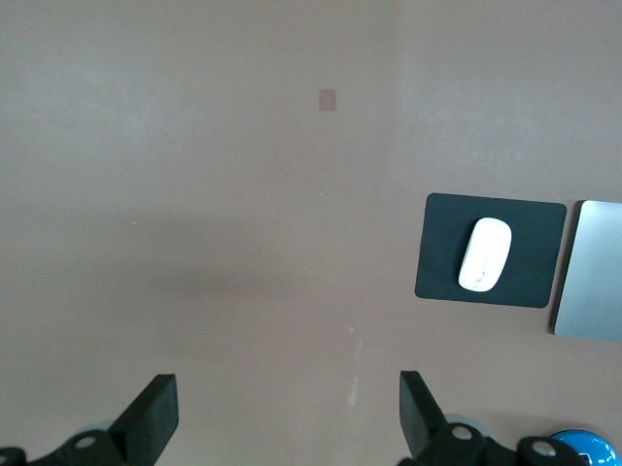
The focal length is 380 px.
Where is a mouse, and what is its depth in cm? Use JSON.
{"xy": [485, 254], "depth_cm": 54.3}
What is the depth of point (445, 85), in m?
0.524
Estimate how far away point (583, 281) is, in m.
0.560
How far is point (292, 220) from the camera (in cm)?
56.7
